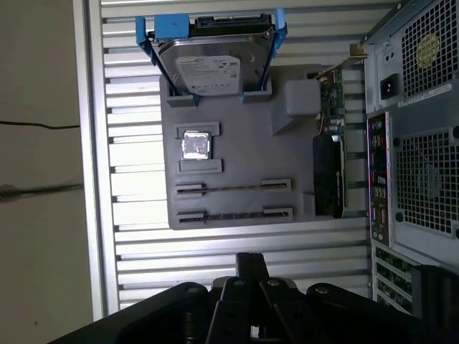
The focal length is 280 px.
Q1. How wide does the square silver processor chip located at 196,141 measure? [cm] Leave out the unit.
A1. 3.5

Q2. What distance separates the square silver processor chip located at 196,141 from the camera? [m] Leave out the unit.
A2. 0.357

